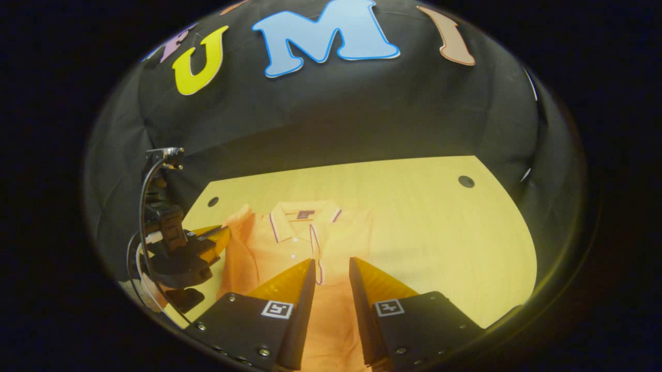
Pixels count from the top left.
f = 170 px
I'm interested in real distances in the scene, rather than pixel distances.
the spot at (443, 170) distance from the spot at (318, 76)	18.6 inches
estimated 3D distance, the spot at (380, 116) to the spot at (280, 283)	18.3 inches
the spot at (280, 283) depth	3.9 inches
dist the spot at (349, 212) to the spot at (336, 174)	6.9 inches
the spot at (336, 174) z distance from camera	19.8 inches
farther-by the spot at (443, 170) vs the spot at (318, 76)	3.8 inches
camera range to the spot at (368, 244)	11.6 inches
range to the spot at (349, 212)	14.5 inches
